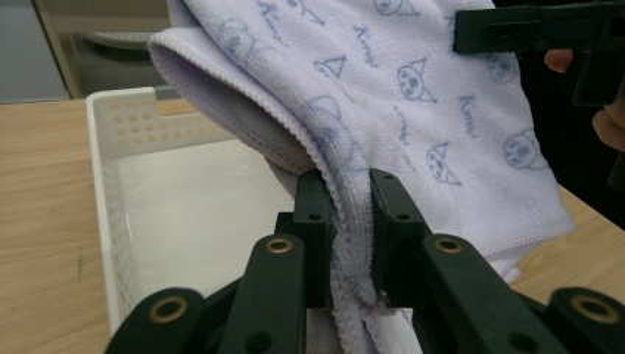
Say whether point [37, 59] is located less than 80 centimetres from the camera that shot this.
no
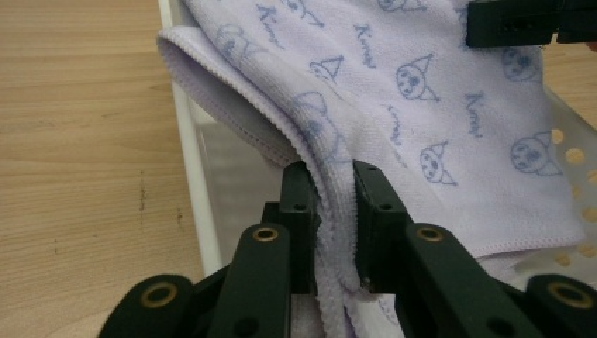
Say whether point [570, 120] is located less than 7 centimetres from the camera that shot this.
no
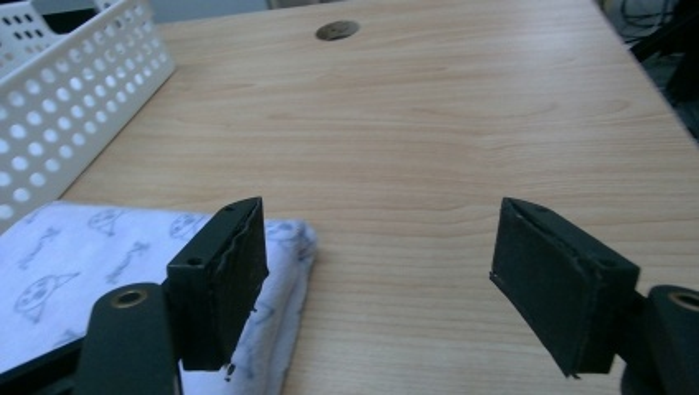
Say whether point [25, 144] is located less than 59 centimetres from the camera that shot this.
yes
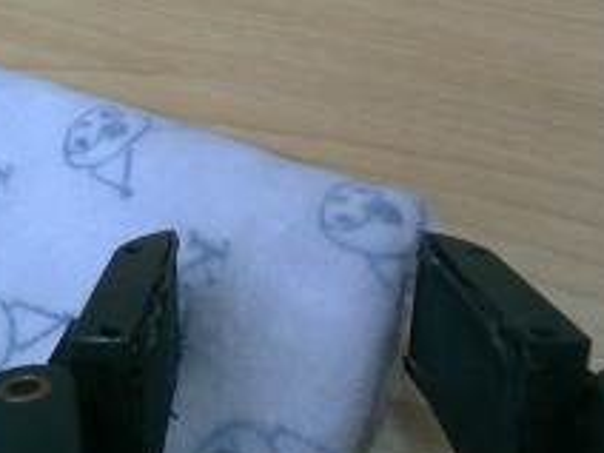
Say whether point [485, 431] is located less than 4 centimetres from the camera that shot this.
no
